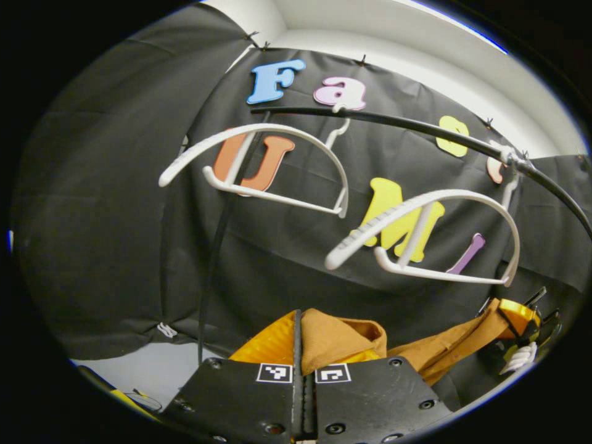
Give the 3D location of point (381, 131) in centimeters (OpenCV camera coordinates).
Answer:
(32.3, -40.6, 64.9)

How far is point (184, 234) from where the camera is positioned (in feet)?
2.59

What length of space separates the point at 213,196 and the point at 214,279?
40.5 cm

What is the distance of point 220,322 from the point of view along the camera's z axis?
0.90m

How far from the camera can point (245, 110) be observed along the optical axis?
70.6 centimetres

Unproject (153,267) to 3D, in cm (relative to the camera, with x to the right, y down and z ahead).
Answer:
(-65.9, 22.8, 72.0)

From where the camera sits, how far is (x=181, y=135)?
0.66 metres

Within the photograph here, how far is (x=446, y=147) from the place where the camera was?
601 millimetres

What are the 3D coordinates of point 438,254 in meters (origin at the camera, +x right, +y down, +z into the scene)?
(0.578, 0.149, 0.655)

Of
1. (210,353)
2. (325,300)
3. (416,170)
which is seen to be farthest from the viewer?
(210,353)

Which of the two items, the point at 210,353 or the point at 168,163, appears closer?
the point at 168,163

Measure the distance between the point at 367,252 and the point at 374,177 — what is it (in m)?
0.31

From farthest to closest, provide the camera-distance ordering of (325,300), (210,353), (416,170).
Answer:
(210,353), (325,300), (416,170)

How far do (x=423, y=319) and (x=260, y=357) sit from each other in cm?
97.3

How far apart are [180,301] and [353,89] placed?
1.41m

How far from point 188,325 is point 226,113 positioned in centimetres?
126.4

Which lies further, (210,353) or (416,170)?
(210,353)

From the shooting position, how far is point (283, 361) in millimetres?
76

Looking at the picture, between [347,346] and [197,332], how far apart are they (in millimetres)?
1229

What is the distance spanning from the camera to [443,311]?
660 mm

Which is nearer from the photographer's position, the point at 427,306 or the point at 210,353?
the point at 427,306

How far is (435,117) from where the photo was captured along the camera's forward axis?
596 millimetres

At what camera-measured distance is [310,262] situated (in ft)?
2.36
